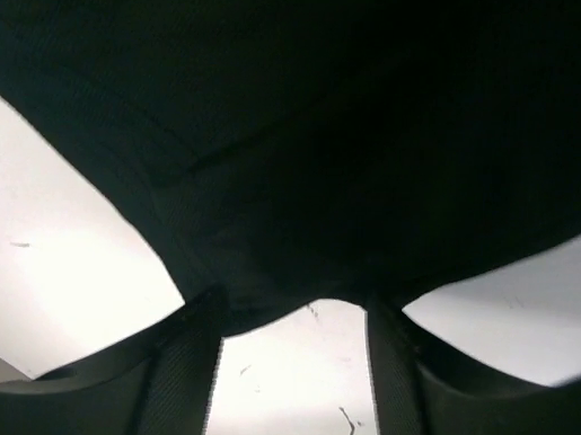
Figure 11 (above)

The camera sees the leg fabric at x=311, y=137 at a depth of 4.9 inches.
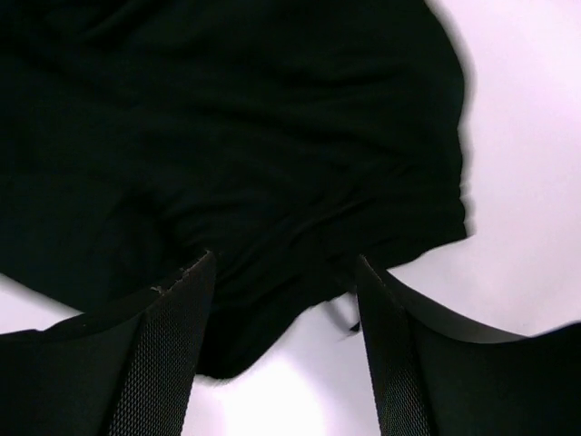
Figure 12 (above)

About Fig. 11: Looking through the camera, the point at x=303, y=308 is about 7.1 inches away.
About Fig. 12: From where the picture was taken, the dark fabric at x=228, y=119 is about 11.3 inches away.
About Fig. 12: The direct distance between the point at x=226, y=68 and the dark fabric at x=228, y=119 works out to 1.6 inches.
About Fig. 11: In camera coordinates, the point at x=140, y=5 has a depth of 4.6 inches.
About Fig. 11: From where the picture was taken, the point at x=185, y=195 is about 6.0 inches away.
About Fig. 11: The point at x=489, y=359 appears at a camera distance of 6.5 inches.
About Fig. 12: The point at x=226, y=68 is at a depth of 11.2 inches.
